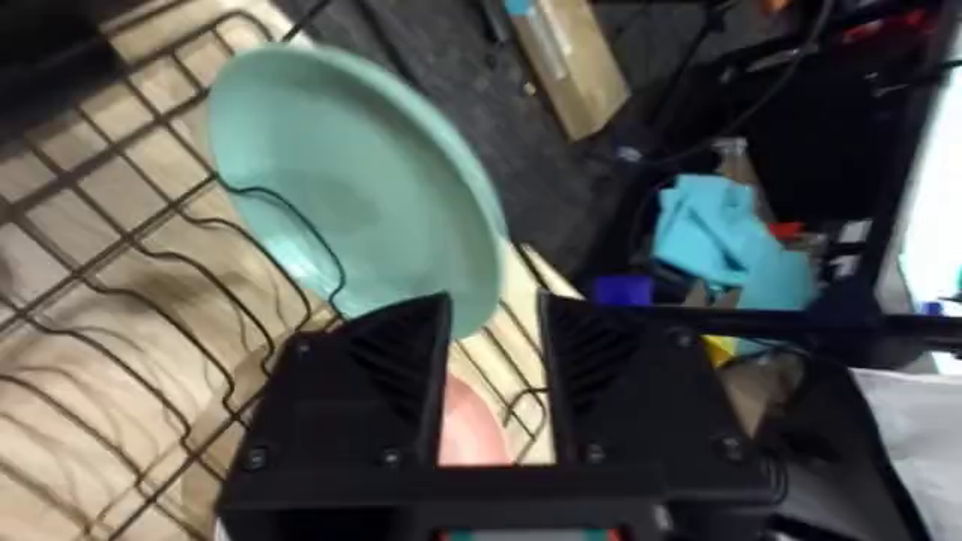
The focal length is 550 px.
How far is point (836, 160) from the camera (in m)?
1.763
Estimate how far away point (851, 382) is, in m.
1.016
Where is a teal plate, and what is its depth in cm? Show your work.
Pixel: (328, 136)
Opposite edges: (248, 52), (486, 318)
Apparent size = sqrt((486 - 248)**2 + (318 - 52)**2) = 357 px
Physical size ~ 16.2 cm
Distance from the camera = focal length * physical size / apparent size = 550 * 16.2 / 357 = 25.0 cm
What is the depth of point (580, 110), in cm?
165.3
